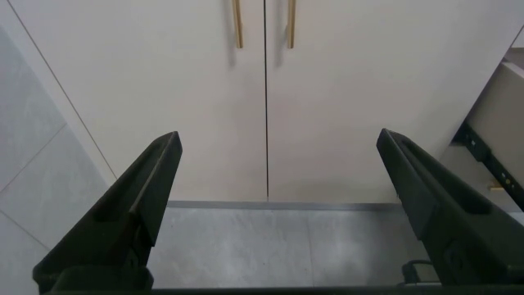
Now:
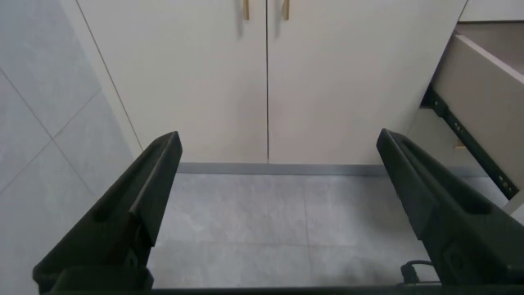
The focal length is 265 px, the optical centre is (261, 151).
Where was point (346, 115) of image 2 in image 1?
[361, 152]
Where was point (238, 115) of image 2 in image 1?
[232, 153]
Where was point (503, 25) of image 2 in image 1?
out of view
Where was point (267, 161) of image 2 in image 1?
[266, 198]
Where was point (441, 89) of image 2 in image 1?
[480, 127]
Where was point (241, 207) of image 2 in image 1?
[237, 251]
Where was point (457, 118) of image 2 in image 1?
[505, 168]
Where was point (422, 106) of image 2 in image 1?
[453, 143]
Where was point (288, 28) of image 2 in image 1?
[293, 55]
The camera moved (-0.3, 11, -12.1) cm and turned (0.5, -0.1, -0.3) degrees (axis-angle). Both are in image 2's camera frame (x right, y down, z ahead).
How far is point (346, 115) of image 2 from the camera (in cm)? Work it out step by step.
Match in image 1: (361, 152)
Lens distortion: small
Without the rotation = (361, 152) rotated by (-0.5, 0.1, 0.3) degrees = (362, 155)
Disparity in y = 155 - 115 = 40 px
Pixels from centre = 155 - 151 = 4 px
Depth = (focal length * move down - pixels from centre * move ahead) / disparity = (265 * 11 - 4 * (-12.1)) / 40 = (2915 - (-48.4)) / 40 = 2963.4 / 40 = 74.1 cm
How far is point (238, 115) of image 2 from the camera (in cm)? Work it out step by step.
Match in image 1: (232, 153)
Lens distortion: small
Without the rotation = (232, 153) rotated by (-0.5, 0.1, 0.3) degrees = (232, 155)
Disparity in y = 155 - 115 = 40 px
Pixels from centre = 155 - 151 = 4 px
Depth = (focal length * move down - pixels from centre * move ahead) / disparity = (265 * 11 - 4 * (-12.1)) / 40 = (2915 - (-48.4)) / 40 = 2963.4 / 40 = 74.1 cm
